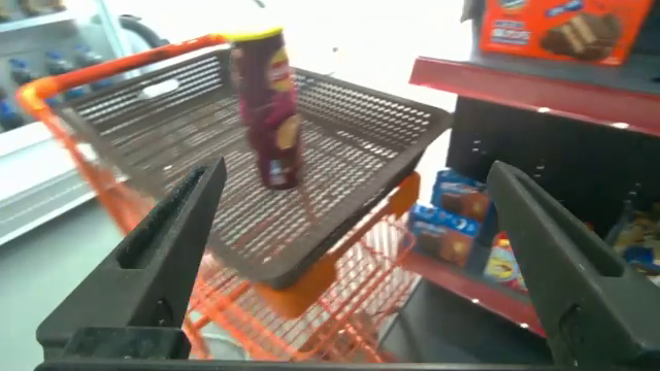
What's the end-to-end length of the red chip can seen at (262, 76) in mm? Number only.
180
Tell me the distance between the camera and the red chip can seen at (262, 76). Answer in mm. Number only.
337
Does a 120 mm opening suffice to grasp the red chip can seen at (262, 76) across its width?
yes
